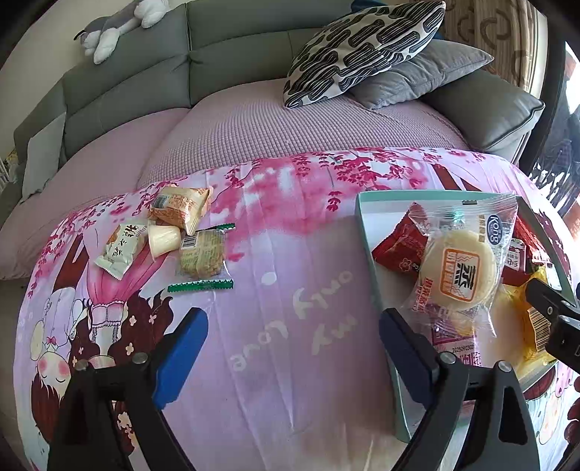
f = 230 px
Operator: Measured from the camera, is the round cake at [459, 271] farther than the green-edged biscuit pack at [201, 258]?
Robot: No
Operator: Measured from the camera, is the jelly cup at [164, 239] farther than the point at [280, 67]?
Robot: No
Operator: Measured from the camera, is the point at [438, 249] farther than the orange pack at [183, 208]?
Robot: No
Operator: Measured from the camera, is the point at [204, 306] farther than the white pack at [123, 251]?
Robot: No
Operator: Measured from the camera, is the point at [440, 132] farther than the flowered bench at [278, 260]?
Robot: Yes
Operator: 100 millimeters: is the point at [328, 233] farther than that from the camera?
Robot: Yes
